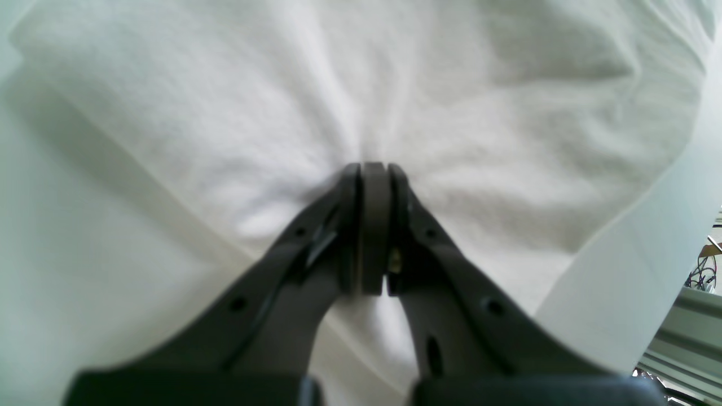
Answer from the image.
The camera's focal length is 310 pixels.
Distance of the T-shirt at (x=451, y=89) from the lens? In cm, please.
About 13.4cm.
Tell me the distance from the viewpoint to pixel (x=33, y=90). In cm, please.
Approximately 9.2cm.
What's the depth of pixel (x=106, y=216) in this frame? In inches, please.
Somewhere near 3.9in.
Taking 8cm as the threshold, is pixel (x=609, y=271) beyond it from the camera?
Yes.
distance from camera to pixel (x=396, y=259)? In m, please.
Pixel (x=396, y=259) sits about 0.098m away.
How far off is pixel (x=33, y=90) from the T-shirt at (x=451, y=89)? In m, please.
Around 0.147m.
